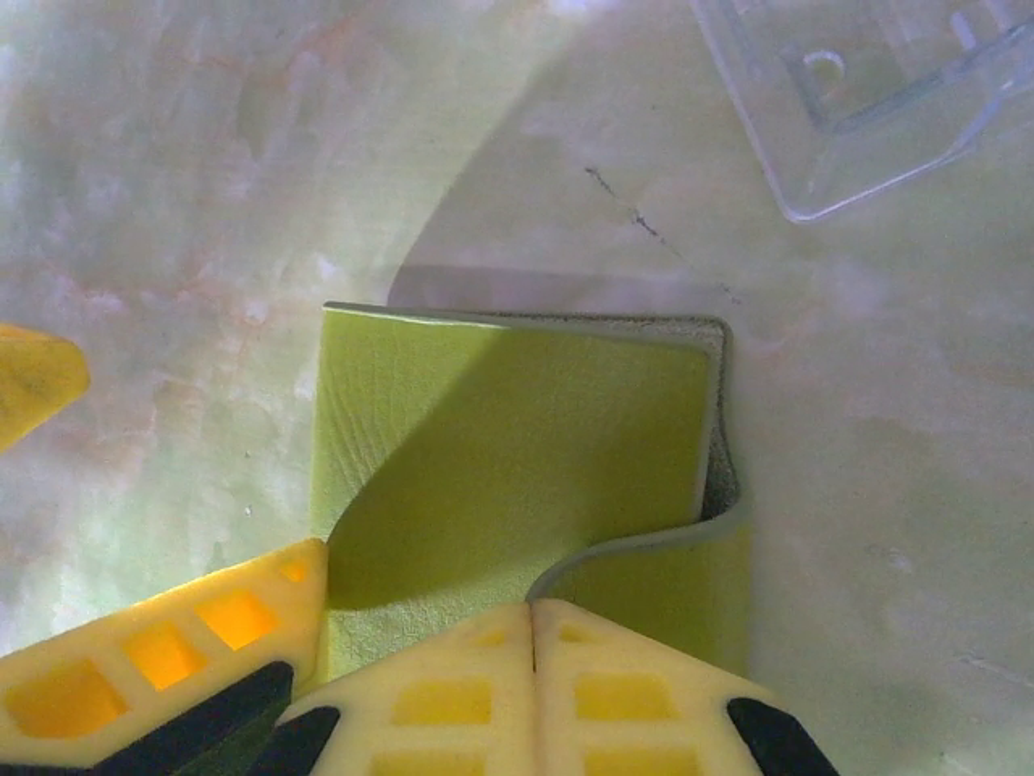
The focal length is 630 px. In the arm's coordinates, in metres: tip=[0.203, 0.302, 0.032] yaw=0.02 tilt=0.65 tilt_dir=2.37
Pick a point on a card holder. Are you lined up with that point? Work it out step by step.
Card holder: at (501, 421)
Where the gripper would land, going straight down: (591, 593)
Error right in the picture ≈ -0.008 m
Error up in the picture ≈ 0.031 m
Picture right, in the arm's axes = (cos(yaw), sin(yaw)) = (cos(0.02), sin(0.02)) = (1.000, 0.020)
Picture up, in the arm's axes = (-sin(yaw), cos(yaw)) = (-0.020, 1.000)
Move = error right × picture right + error up × picture up = -0.008 × (1.000, 0.020) + 0.031 × (-0.020, 1.000) = (-0.009, 0.031) m
New position = tip + move = (0.203, 0.302) + (-0.009, 0.031) = (0.194, 0.333) m
Distance to move = √((-0.009)² + 0.031²) = 0.032 m
Lined up (within 0.02 m)? 0.032 ≥ 0.02, so no
